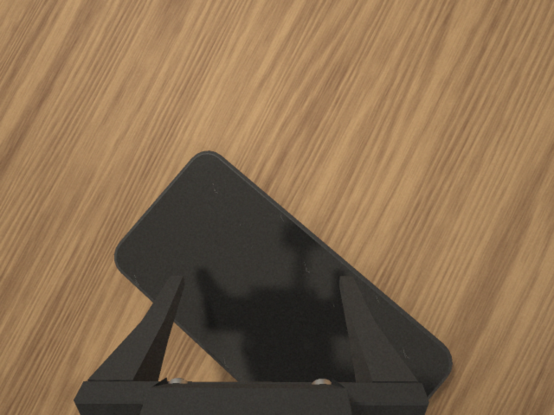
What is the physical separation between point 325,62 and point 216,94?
0.05m

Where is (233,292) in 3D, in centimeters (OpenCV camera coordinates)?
(-1.9, 3.7, 15.3)

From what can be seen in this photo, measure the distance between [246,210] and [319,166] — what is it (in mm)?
40

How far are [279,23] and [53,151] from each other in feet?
0.42

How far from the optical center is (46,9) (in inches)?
7.05

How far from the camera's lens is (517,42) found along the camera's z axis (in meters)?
0.16

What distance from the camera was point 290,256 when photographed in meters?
0.15

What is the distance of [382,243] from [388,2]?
11.5cm

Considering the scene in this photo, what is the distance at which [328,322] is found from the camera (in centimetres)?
15.0

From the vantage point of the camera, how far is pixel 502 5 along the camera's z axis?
0.16 metres

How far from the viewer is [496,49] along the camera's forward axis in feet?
0.53

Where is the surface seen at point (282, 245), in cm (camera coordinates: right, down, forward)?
(0.2, 1.7, 15.3)

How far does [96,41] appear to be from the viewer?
0.576 ft

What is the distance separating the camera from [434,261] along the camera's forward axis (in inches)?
6.16

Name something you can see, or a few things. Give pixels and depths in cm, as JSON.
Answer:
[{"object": "phone", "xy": [260, 283], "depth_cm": 15.3}]
